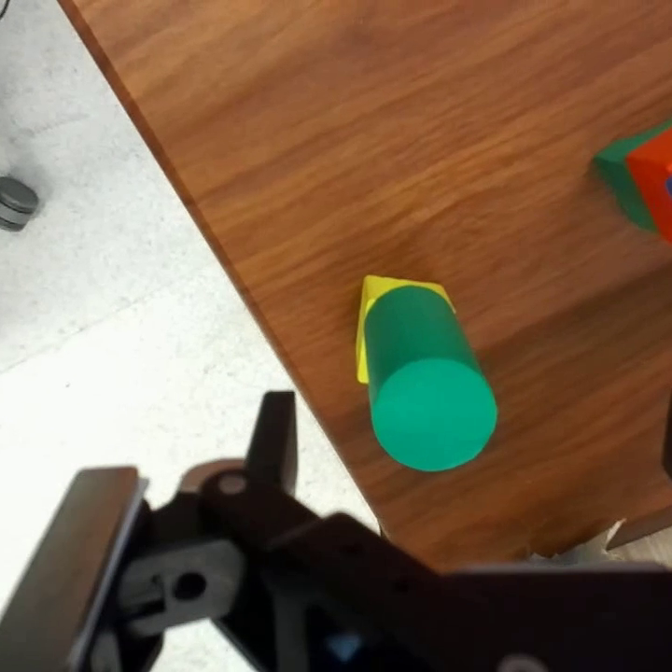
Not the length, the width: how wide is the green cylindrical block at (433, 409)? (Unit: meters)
approx. 0.026 meters
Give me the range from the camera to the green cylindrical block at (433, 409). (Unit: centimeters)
approx. 15.1 centimeters
